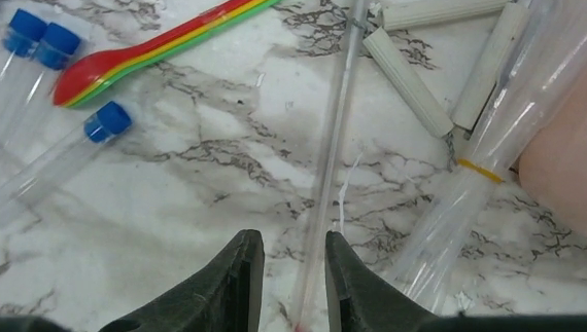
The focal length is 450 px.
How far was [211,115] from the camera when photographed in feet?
0.663

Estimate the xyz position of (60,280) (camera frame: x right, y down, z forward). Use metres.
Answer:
(-0.110, 0.054, 0.211)

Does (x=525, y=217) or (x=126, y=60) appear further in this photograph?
(x=525, y=217)

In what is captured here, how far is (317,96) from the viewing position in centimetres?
20.2

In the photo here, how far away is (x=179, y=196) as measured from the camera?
207mm

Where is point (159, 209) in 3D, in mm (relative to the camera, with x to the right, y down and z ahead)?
(-62, 20, 207)

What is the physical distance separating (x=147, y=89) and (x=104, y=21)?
3.3cm

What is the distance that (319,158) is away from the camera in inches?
8.11

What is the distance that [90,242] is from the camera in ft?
0.685

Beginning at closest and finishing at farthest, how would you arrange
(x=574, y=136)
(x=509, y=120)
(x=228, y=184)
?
(x=574, y=136), (x=509, y=120), (x=228, y=184)

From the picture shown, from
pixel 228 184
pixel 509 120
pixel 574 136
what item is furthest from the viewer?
pixel 228 184

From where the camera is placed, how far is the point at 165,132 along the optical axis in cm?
20.3

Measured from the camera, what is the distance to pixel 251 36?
0.198 meters

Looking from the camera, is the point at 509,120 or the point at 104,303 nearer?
the point at 509,120

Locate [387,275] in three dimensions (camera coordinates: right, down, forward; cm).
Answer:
(4.6, 5.4, 21.5)

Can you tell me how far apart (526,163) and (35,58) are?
213 millimetres

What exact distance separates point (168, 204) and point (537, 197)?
16.6 centimetres

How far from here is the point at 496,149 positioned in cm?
18.5

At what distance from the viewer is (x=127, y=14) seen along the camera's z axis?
0.195 meters

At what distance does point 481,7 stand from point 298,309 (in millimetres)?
163

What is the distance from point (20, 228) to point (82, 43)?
89 millimetres
